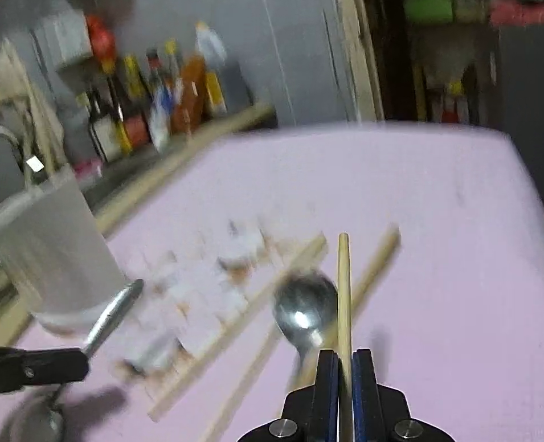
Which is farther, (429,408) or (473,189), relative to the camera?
(473,189)

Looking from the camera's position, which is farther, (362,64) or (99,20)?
(99,20)

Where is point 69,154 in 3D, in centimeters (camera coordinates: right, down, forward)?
(-59.6, -21.0, 88.8)

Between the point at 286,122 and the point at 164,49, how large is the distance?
0.427 metres

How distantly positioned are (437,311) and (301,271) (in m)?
0.106

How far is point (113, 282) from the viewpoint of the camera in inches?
10.45

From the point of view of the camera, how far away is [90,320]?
261mm

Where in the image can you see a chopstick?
(344, 282)

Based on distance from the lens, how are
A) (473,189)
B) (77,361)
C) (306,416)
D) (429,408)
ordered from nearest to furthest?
(306,416)
(429,408)
(77,361)
(473,189)

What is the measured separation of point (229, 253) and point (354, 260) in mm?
111

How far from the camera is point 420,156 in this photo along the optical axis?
1.180 feet

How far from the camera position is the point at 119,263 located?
36.7 cm

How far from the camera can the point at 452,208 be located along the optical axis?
0.858ft

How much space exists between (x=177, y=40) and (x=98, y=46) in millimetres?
261

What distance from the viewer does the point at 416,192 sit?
11.71 inches

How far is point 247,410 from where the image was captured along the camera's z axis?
167 millimetres

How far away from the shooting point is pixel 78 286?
0.249 meters

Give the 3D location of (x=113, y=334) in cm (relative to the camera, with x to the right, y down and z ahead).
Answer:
(-13.6, 8.7, 26.0)
